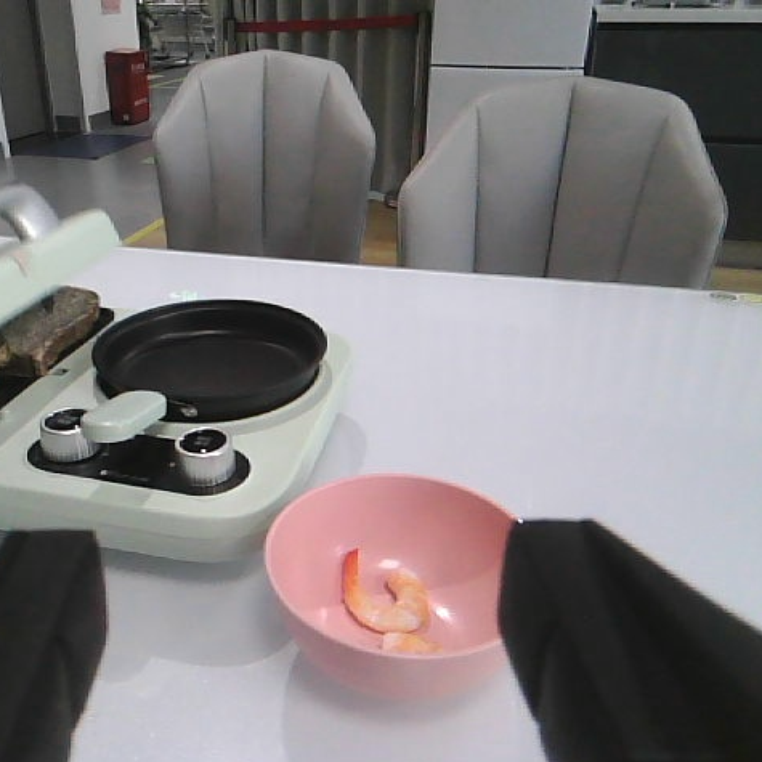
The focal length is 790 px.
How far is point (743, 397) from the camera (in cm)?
63.7
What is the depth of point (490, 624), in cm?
38.9
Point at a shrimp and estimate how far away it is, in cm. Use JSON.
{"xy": [408, 613], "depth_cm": 40.1}
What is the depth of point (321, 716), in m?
0.366
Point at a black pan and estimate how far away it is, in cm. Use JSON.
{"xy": [226, 360], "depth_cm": 57.9}
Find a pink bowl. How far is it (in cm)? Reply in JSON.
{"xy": [433, 528], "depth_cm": 42.6}
